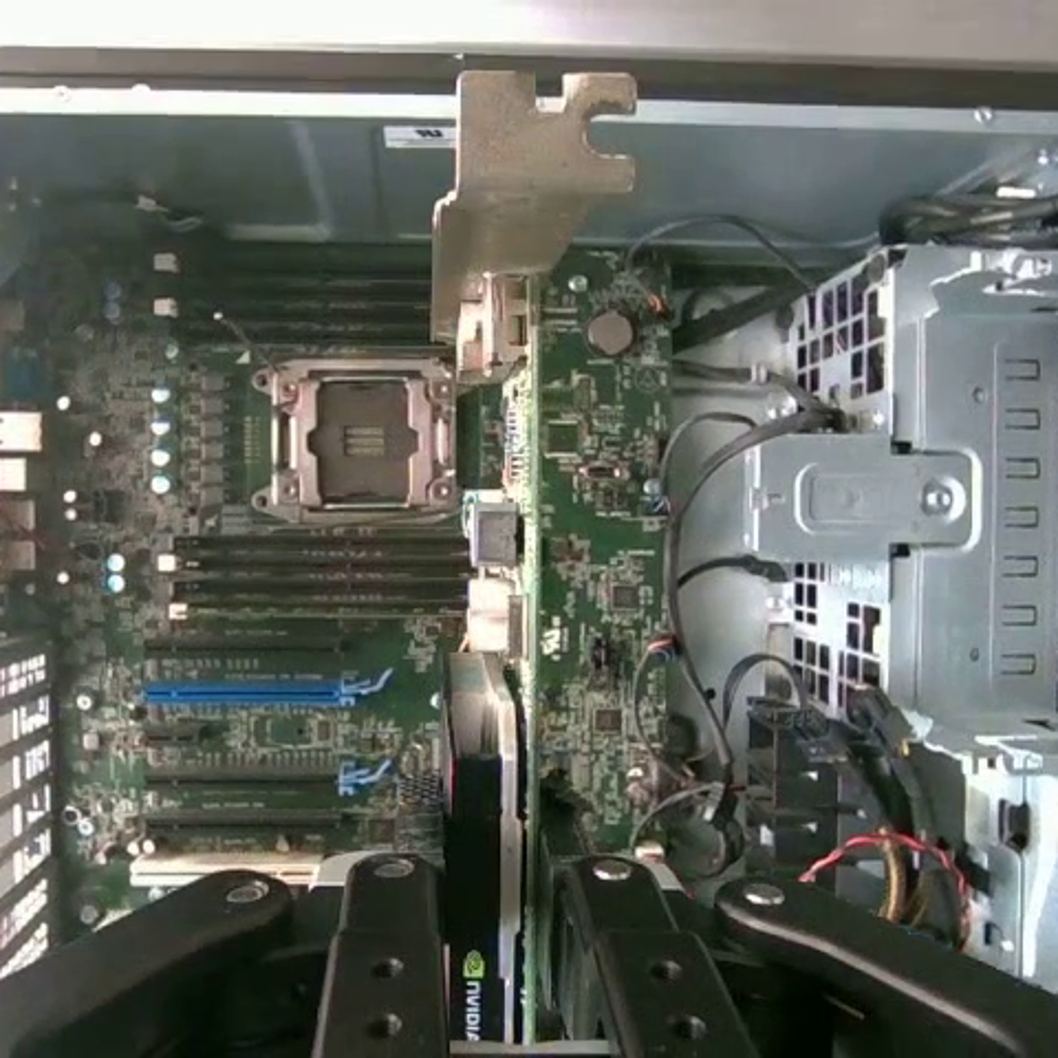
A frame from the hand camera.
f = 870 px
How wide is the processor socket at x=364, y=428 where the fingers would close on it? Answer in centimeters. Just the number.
8.3
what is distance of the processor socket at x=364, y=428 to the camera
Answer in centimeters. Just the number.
40.0
